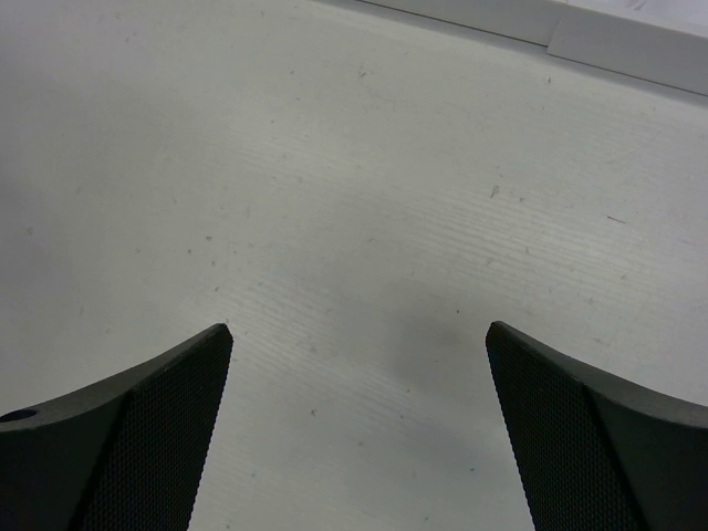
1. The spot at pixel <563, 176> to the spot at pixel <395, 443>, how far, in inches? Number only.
6.7
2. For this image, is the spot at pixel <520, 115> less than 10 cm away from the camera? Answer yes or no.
no
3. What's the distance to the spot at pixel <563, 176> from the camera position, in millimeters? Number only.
228
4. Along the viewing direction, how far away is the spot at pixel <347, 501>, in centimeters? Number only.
24.6
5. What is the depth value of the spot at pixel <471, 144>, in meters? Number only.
0.237
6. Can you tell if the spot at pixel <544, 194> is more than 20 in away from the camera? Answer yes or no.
no
